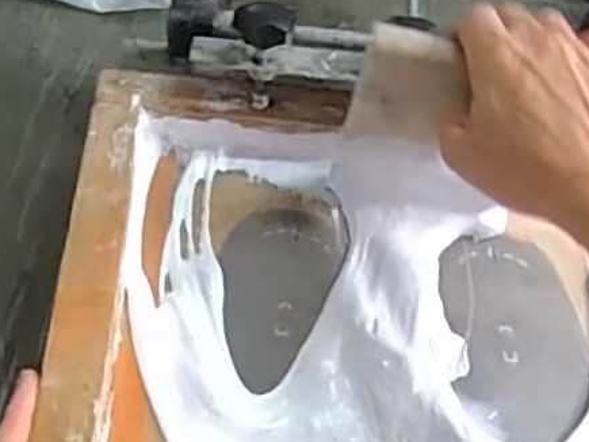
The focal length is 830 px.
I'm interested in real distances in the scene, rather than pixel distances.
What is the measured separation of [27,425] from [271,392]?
11.7 cm

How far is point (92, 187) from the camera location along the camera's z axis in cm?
43.8

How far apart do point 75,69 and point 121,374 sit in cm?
27.0

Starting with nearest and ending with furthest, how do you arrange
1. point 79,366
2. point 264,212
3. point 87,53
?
point 79,366
point 264,212
point 87,53

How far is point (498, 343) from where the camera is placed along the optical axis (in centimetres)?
45.3

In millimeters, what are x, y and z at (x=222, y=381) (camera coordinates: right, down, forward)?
(-36, 78, 411)

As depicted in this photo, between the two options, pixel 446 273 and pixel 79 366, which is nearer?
pixel 79 366

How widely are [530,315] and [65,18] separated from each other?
1.304 ft

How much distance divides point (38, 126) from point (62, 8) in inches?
4.67

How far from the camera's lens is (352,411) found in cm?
41.4

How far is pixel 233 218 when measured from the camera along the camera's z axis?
46.8cm

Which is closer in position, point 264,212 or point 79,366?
point 79,366

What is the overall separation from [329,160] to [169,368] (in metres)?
0.15

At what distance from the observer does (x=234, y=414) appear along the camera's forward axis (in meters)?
0.40

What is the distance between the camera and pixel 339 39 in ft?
1.67

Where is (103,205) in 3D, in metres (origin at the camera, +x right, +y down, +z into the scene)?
(-0.101, -0.008, 0.431)

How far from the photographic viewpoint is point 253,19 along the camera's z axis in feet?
1.44

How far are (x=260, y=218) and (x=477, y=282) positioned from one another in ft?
0.41

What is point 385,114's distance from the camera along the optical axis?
1.448 ft

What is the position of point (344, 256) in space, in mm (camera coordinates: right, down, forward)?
(27, 19, 468)

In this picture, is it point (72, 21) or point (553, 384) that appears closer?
point (553, 384)

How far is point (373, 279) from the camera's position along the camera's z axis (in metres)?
0.45

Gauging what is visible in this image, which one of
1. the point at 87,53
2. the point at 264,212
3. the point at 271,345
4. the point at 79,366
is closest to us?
the point at 79,366
